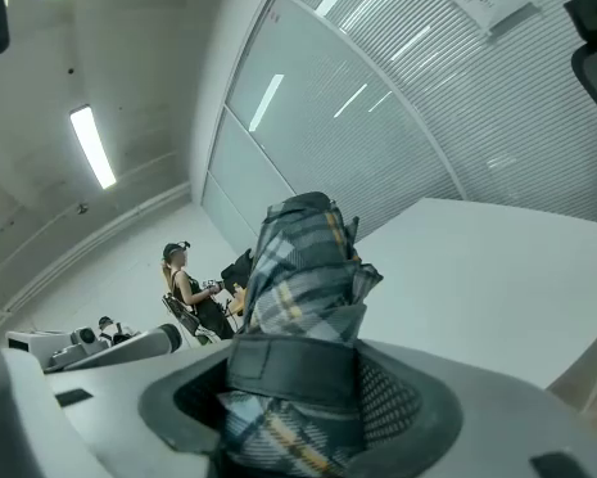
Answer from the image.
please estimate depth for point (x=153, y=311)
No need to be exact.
235 centimeters.
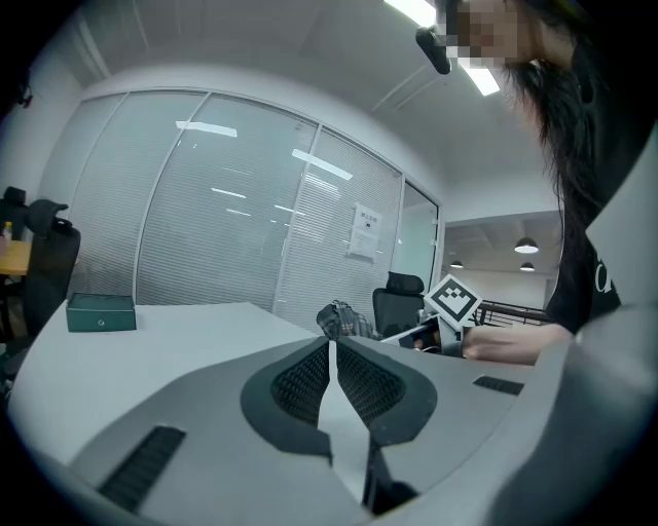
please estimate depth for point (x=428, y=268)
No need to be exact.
189 centimeters.
